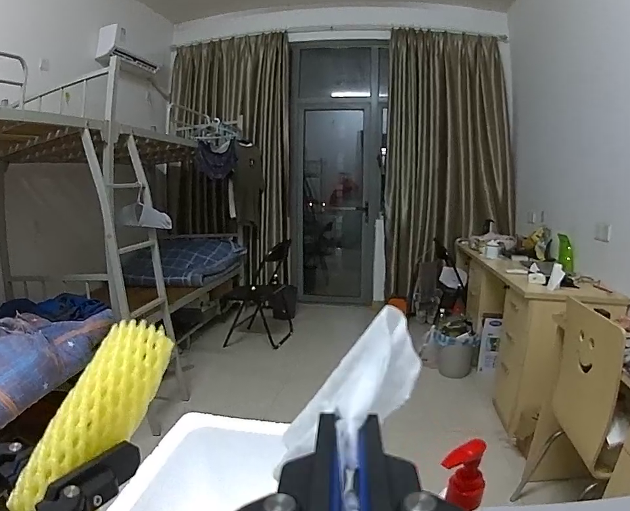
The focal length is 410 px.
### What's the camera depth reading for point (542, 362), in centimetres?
roughly 153 centimetres

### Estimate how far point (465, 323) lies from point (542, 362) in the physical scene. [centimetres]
roughly 90 centimetres

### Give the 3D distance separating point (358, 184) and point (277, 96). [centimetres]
roughly 117 centimetres

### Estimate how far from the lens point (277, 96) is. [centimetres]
roughly 369 centimetres

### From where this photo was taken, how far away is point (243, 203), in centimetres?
roughly 351 centimetres

